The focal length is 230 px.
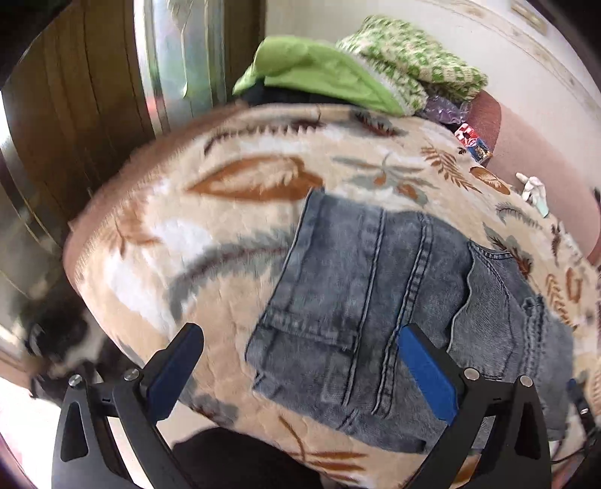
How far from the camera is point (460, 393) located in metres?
0.056

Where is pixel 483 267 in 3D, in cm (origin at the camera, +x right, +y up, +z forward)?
(17.3, -0.8, 16.5)

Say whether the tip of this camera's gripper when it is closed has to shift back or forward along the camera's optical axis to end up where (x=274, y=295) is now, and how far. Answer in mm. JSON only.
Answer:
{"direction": "forward", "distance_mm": 32}

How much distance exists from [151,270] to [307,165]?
234 millimetres

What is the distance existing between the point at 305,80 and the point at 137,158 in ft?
1.231

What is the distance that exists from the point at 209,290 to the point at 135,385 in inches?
5.32

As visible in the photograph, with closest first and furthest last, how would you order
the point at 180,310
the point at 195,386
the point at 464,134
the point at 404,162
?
the point at 195,386
the point at 180,310
the point at 404,162
the point at 464,134

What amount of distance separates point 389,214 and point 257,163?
19.1 centimetres

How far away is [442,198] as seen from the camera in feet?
0.998

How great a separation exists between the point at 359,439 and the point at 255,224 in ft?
0.698

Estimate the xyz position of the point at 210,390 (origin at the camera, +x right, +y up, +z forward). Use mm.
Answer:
(-71, -105, 153)

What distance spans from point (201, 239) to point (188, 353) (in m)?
0.148

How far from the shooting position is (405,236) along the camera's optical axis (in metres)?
0.170

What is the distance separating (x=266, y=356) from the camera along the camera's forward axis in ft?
0.431

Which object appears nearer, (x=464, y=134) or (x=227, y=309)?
(x=227, y=309)

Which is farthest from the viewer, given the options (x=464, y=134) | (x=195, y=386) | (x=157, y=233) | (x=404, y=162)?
(x=464, y=134)

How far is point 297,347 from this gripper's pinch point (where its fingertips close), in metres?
0.020

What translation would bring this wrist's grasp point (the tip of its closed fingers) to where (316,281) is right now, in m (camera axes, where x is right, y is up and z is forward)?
(0.013, 0.018, 0.036)

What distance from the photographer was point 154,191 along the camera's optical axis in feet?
0.814

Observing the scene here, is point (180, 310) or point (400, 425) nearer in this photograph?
point (400, 425)

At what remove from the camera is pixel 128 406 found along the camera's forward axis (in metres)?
0.044

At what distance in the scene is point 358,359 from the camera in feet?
0.438

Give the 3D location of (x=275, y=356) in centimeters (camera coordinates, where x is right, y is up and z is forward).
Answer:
(-1.4, -5.9, 13.1)

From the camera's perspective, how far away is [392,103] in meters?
0.408

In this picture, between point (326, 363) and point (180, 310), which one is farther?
point (180, 310)

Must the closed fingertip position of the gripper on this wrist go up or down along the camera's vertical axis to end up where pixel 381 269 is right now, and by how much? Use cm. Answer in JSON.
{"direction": "up", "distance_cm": 2.7}

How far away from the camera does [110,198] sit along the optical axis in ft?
0.829
